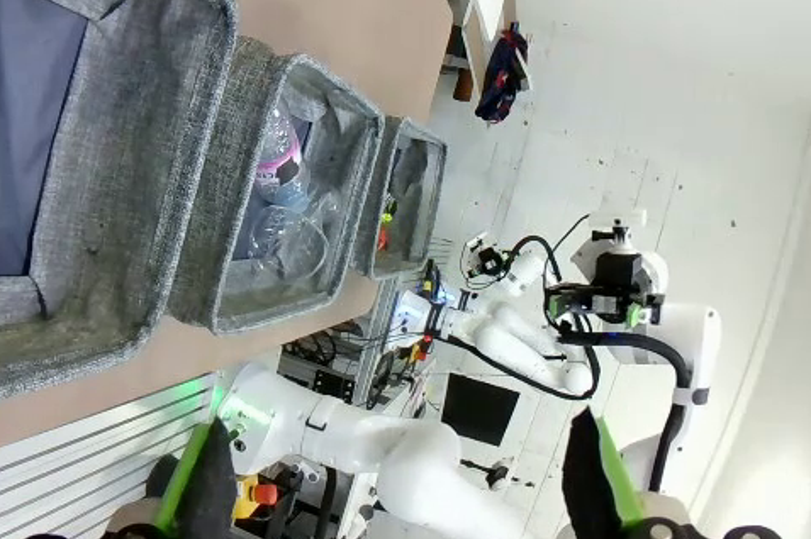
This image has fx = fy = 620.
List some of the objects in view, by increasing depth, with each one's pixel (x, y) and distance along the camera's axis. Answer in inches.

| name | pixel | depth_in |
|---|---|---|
| gray fabric storage bin | [219, 294] | 17.0 |
| clear plastic bottle | [282, 175] | 21.6 |
| gray fabric storage bin | [411, 160] | 39.7 |
| red emergency stop button | [267, 494] | 42.2 |
| dark blue bag | [503, 78] | 107.5 |

